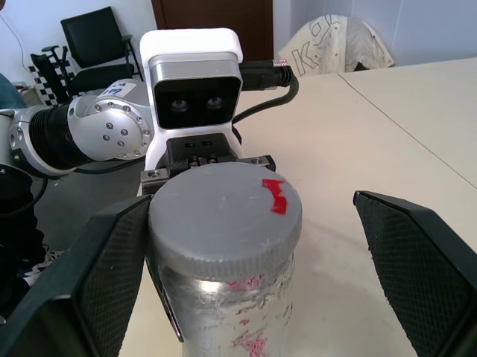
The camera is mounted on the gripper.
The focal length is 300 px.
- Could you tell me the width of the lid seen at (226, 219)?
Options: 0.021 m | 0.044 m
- 0.044 m
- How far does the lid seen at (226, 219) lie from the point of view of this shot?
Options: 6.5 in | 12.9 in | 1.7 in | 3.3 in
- 3.3 in
